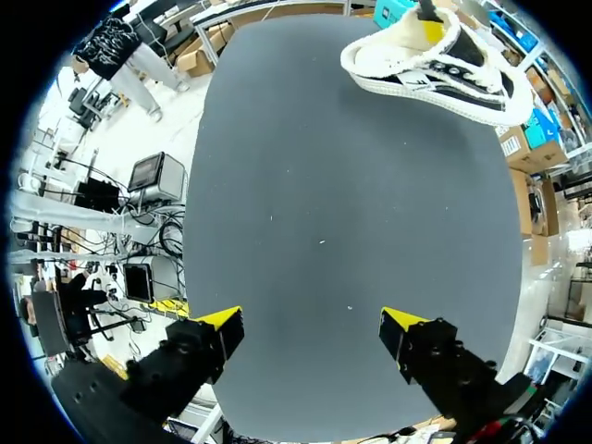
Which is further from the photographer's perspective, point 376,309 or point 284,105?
point 284,105

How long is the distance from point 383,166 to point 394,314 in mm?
239

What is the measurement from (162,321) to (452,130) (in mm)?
1765

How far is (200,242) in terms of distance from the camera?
262mm

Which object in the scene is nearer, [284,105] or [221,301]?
[221,301]

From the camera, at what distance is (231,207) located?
0.869 feet

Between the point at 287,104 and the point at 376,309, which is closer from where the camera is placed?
the point at 376,309

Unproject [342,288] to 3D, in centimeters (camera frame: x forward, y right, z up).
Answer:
(25.1, 4.5, -6.9)

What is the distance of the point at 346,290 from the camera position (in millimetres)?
251

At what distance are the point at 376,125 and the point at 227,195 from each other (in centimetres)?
26.3

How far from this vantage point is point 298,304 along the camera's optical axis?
25.1 cm

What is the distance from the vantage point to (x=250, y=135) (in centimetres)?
27.5

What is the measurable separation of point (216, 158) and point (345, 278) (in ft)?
0.891

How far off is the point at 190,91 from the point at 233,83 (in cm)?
169.1

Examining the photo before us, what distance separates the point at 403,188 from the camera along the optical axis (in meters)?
0.260

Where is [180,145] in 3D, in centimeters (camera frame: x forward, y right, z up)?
(113.1, -98.3, 69.6)

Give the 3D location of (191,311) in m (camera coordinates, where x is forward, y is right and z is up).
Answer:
(0.253, -0.187, -0.119)

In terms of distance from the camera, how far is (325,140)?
0.270 metres

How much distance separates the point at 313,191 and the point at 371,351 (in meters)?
0.250

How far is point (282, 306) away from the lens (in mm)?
251

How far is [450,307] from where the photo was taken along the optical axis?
0.244 meters
